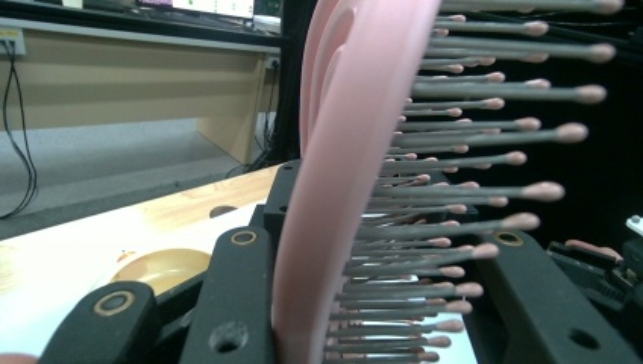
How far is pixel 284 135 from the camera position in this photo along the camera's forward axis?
1552 millimetres

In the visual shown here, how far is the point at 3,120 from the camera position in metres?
1.118

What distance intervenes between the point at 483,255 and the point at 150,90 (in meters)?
1.637

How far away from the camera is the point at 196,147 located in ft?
6.748

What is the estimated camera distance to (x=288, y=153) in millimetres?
1608

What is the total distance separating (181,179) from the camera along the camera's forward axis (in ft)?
5.657

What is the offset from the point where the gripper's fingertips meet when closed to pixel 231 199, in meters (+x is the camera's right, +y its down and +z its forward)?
(-0.152, 0.025, 0.408)

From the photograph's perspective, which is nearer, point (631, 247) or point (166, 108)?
point (631, 247)

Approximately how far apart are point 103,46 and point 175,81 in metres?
0.311

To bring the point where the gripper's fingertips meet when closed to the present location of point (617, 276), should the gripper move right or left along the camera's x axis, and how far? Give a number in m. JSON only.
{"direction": "right", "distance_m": 0.257}

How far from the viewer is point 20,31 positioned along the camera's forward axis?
1.051 metres

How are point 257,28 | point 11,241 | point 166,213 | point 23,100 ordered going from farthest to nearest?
point 257,28
point 23,100
point 166,213
point 11,241

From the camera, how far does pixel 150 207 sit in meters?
0.460

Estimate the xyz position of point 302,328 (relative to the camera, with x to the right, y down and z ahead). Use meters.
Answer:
(-0.003, 0.023, 0.052)

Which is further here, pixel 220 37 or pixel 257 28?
pixel 257 28

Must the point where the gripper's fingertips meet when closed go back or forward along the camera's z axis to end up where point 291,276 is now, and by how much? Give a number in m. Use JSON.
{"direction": "back", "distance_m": 0.062}

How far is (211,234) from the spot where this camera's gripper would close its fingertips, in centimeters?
34.1

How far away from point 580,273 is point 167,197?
1.677 feet

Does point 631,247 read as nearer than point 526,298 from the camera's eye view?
No

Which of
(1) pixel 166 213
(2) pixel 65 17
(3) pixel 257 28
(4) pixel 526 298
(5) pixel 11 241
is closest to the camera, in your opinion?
(4) pixel 526 298

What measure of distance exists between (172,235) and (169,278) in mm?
162

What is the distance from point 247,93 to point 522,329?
6.217 ft

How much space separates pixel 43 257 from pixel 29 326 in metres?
0.105

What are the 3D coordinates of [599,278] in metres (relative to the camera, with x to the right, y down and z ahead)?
(0.259, 0.089, 0.303)

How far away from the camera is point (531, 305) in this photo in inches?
2.20

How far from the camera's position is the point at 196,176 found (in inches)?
69.91

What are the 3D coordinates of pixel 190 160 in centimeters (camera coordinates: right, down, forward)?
(-76.6, -12.9, 191.9)
